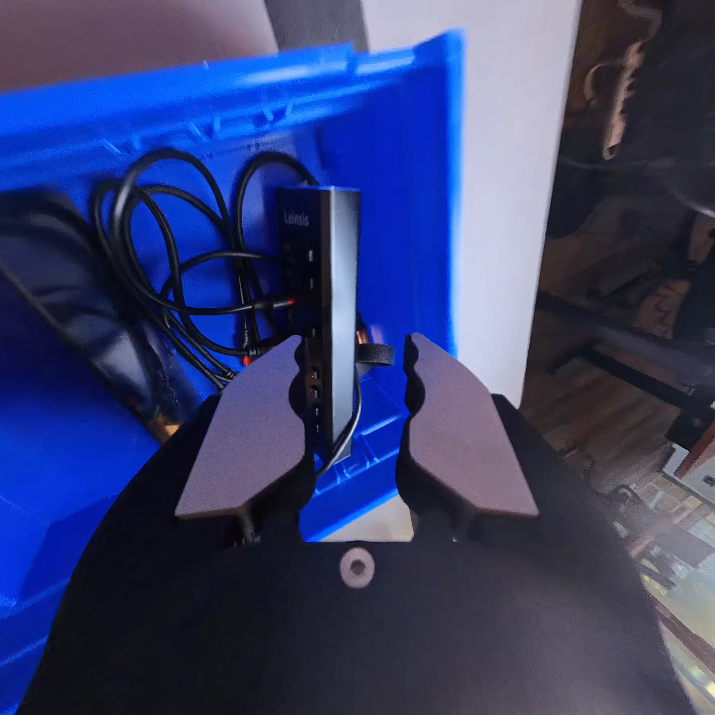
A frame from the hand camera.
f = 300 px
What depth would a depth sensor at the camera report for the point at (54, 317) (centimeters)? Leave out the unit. 10.1
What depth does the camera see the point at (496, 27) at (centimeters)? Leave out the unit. 17.5
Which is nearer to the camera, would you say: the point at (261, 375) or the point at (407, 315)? point at (261, 375)
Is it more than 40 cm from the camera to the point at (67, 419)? No
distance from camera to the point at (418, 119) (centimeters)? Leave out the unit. 10.5
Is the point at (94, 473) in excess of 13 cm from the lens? Yes
